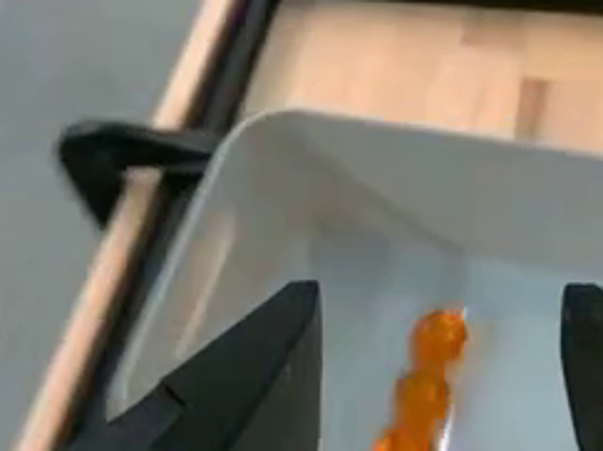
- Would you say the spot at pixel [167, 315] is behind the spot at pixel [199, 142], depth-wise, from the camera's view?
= no
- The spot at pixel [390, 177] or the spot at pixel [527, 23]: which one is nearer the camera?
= spot at pixel [390, 177]
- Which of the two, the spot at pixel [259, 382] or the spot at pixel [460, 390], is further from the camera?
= spot at pixel [460, 390]
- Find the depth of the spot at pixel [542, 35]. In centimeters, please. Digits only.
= 41.1
